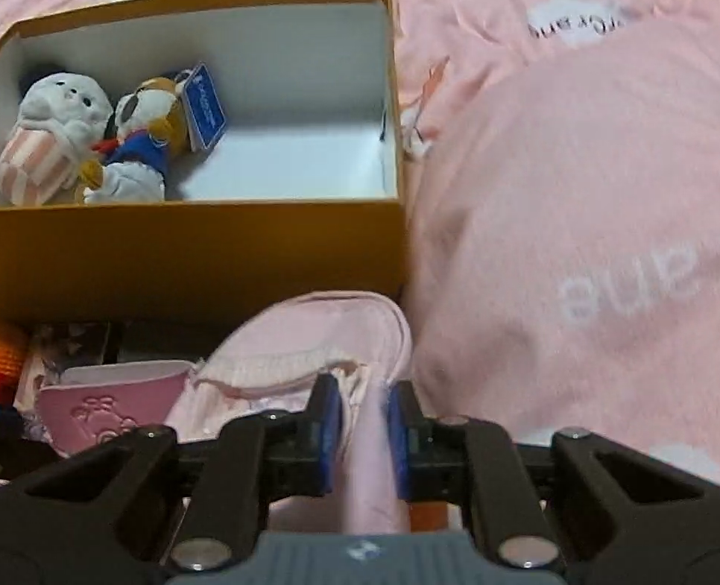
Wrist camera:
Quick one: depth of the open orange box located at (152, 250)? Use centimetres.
About 22.9cm

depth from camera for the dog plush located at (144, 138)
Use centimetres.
About 33.6cm

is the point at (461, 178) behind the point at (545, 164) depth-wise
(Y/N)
Y

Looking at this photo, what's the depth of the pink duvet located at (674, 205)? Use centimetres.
About 16.8cm

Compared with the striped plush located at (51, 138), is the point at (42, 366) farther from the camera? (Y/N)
N

